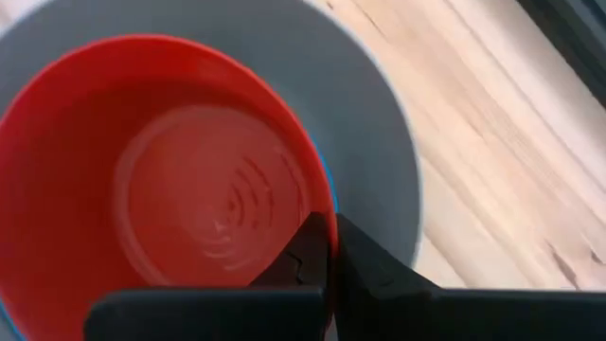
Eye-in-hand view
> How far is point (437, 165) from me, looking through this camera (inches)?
The range from the camera to point (437, 165) is 6.8 inches.
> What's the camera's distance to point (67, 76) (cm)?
Point (67, 76) lies at roughly 10.0 centimeters from the camera.
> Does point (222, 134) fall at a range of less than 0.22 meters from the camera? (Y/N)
Y
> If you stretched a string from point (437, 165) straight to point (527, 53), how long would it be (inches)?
distance from point (437, 165) to point (527, 53) is roughly 3.5 inches
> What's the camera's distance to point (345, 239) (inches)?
From where the picture was taken, point (345, 239) is about 3.3 inches away.
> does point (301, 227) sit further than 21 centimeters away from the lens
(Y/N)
N
